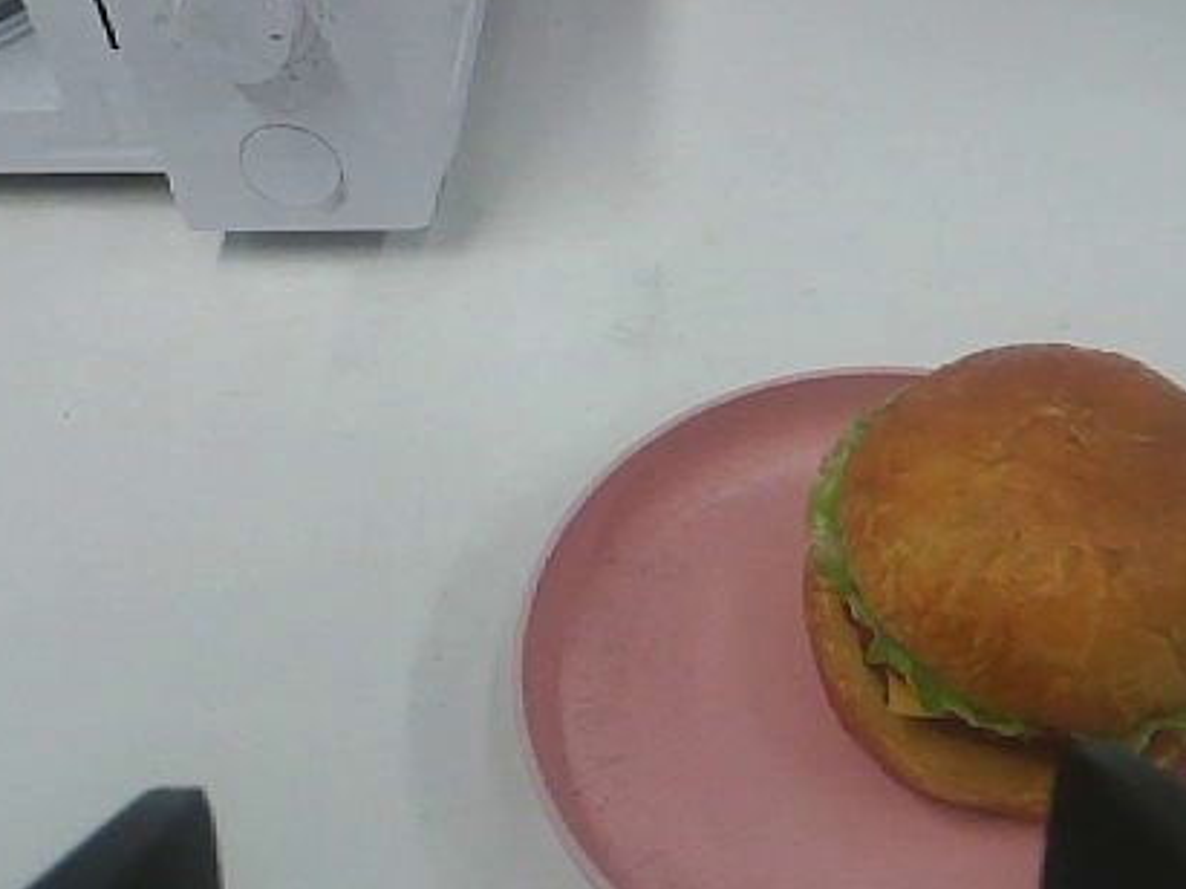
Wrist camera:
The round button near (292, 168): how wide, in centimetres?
3.5

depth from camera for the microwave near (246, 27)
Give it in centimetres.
44.9

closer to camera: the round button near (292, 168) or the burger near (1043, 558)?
burger

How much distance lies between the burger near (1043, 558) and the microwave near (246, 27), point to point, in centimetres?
29.1

